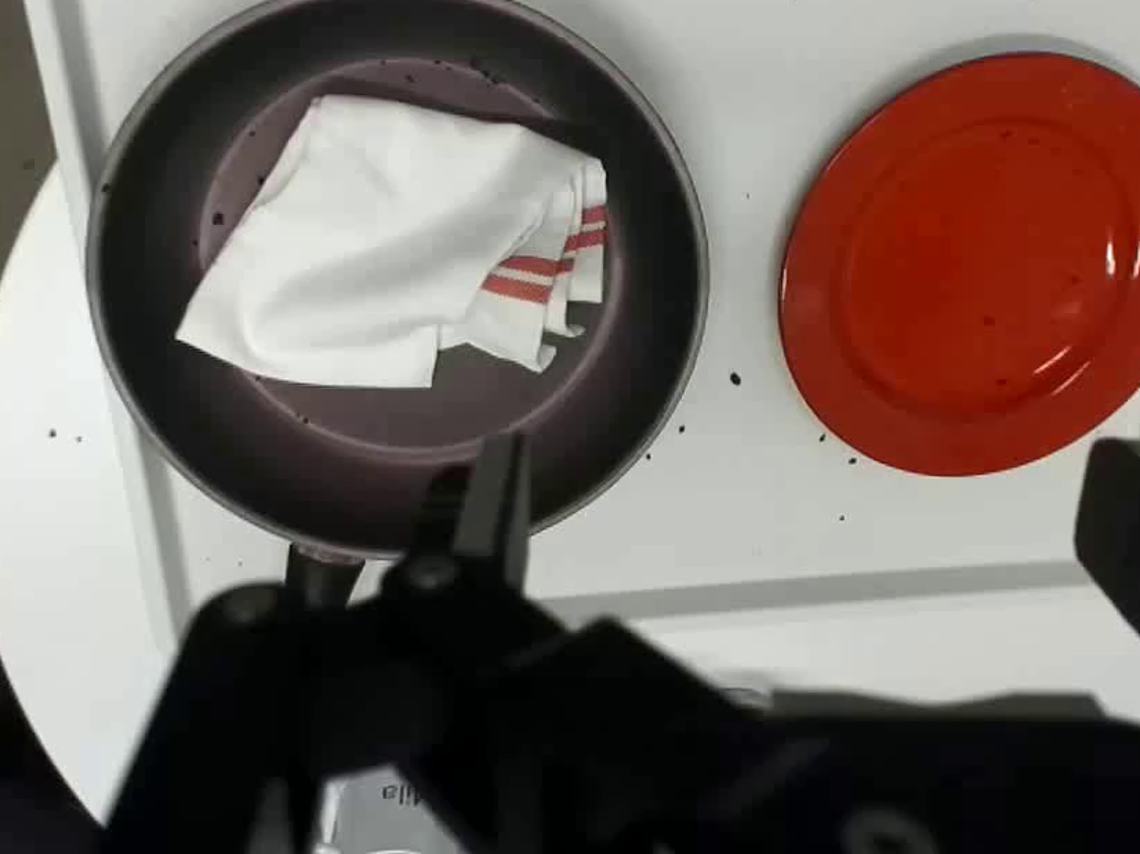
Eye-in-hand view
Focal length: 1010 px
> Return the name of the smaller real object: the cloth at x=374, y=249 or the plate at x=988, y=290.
cloth
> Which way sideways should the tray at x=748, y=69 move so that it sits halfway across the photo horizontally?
left
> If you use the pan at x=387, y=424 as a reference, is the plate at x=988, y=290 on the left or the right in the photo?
right
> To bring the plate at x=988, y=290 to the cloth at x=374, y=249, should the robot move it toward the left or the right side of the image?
left
